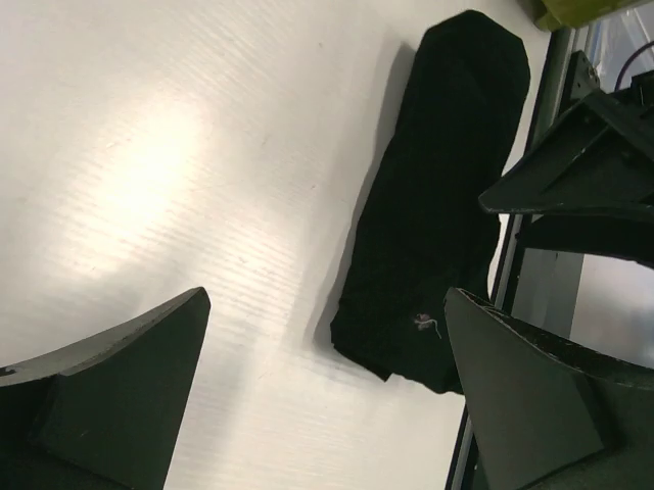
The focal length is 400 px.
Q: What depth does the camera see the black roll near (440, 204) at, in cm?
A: 28.0 cm.
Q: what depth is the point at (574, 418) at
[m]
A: 0.071 m.
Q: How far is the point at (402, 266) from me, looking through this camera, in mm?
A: 263 mm.
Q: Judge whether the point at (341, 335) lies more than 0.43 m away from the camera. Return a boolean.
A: False
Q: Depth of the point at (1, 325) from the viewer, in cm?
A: 17.0 cm.
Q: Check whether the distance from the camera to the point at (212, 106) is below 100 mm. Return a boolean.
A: False
